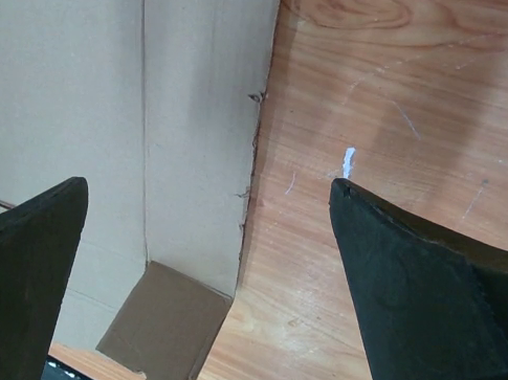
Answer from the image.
**Question:** Give the lateral move that would center the gripper on the cardboard at (161, 335).
**Answer:** 2.0 centimeters left

